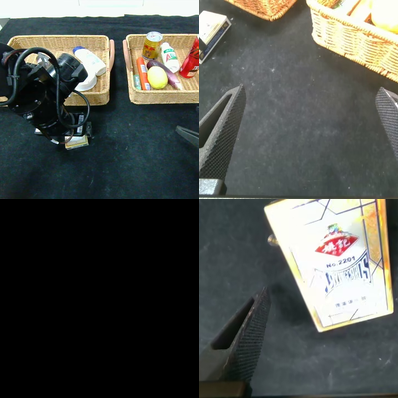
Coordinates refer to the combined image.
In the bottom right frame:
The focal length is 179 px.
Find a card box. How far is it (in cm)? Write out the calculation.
Pixel: (333, 260)
Opposite edges: (289, 266), (389, 258)
Span in the image = √((389 − 289)² + (266 − 258)²) = 100 px
True span ≈ 6.2 cm
Depth = focal length × true span ÷ span in the image = 179 × 6.2 ÷ 100 = 11.1 cm
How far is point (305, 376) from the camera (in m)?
0.20
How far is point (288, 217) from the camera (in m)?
0.09
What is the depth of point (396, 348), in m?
0.19
